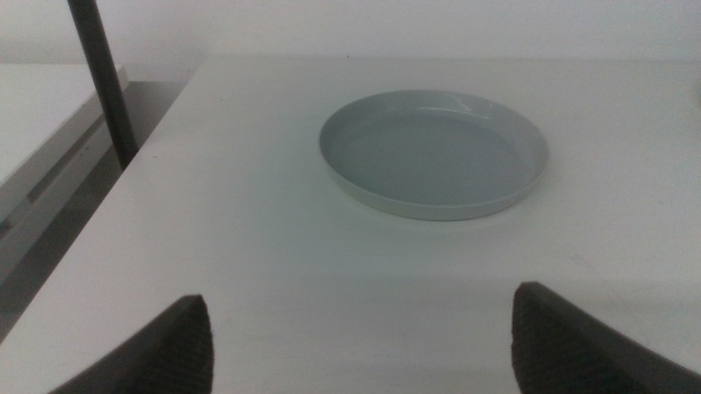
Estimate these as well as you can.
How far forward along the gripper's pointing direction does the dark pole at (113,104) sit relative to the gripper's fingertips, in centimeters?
31.8
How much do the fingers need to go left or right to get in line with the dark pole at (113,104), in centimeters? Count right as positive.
-20.0
